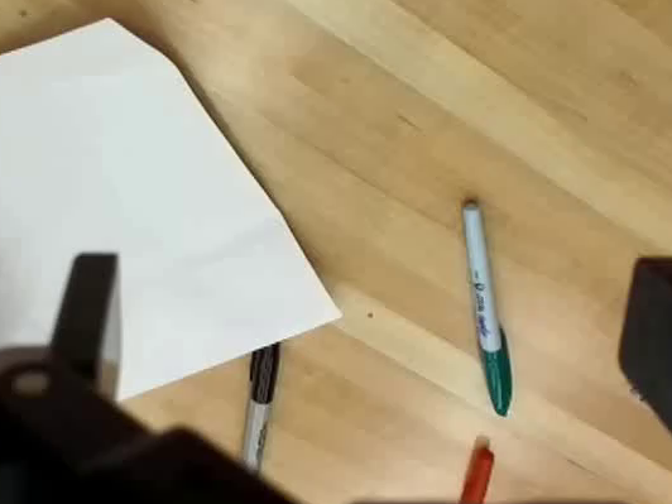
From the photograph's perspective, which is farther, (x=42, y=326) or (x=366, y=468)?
(x=366, y=468)

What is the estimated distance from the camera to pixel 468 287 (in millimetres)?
498

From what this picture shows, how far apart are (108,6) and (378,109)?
13.2cm

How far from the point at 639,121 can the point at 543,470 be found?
234mm

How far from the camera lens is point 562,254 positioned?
0.488m

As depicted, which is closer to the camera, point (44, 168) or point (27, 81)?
point (27, 81)

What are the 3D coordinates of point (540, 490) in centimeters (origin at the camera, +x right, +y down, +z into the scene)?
(12.0, 14.3, 59.5)

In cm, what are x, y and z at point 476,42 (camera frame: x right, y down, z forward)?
(6.2, -9.4, 41.8)

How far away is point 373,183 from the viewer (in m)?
0.456

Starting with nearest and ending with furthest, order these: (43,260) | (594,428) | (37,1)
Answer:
(37,1)
(43,260)
(594,428)

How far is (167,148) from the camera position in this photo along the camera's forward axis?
1.418ft

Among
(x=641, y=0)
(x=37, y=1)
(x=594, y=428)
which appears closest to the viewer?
(x=37, y=1)

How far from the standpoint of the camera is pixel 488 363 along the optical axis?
51.7cm

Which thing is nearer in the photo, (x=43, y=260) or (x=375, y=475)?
(x=43, y=260)

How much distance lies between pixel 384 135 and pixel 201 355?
160 millimetres

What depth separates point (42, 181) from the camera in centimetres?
43.7

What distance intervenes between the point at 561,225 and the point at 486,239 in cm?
3.6

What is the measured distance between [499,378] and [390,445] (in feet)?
0.271

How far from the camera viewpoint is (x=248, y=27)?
1.327 feet

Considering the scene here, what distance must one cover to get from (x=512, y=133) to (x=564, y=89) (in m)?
0.030

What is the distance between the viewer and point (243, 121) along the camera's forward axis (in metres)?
0.430

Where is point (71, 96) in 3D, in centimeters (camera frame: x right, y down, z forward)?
(-12.1, -7.1, 41.1)

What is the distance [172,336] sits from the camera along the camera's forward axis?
0.497m
